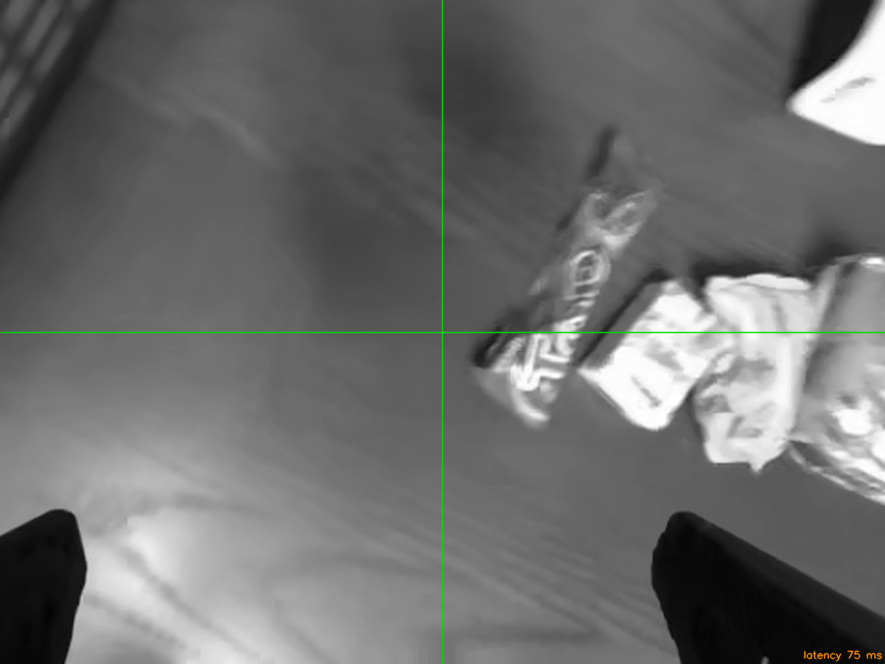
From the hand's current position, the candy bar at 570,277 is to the right.
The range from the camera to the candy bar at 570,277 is 13.5 inches.
